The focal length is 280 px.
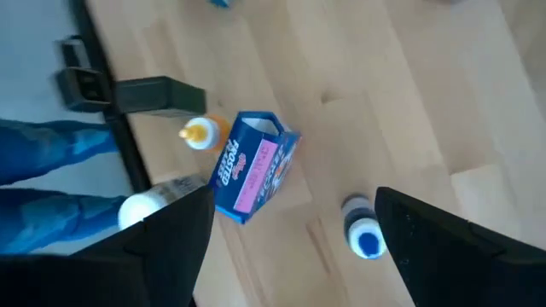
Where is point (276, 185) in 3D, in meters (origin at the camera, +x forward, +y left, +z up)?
(0.282, -0.005, -0.034)

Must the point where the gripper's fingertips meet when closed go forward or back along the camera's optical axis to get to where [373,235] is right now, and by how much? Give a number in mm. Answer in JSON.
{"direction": "forward", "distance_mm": 98}

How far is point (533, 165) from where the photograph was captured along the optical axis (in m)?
0.264

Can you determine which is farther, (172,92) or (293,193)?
(293,193)

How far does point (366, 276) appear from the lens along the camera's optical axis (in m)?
0.304

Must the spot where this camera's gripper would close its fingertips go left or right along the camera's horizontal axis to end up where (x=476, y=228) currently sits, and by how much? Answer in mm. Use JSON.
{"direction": "right", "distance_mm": 42}

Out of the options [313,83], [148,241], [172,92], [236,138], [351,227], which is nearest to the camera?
[148,241]

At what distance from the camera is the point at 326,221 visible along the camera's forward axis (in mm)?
310

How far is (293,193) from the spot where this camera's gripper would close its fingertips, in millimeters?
210

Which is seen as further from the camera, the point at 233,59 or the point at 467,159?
the point at 233,59

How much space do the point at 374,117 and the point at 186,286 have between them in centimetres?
26.2

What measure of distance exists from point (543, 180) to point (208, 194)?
0.327m

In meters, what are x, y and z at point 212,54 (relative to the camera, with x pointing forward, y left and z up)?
(0.328, 0.071, 0.116)

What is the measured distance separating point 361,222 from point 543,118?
211mm

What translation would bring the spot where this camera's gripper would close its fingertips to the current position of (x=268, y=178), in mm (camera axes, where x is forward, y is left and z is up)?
(98, 13, -1)

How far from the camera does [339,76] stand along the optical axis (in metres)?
0.298

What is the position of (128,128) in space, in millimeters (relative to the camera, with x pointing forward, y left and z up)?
(361, 187, 31)

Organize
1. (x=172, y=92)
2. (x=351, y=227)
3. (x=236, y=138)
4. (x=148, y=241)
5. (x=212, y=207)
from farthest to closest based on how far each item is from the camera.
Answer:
1. (x=172, y=92)
2. (x=351, y=227)
3. (x=236, y=138)
4. (x=212, y=207)
5. (x=148, y=241)

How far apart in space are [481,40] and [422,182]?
0.492 feet

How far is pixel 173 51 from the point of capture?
338 mm

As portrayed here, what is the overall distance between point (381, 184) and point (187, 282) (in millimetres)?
257

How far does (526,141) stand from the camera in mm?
264

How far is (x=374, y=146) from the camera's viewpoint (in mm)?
295

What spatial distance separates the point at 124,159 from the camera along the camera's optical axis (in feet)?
1.175

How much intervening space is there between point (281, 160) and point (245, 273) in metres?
0.177

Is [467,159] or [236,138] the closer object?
[236,138]

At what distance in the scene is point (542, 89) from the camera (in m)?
0.259
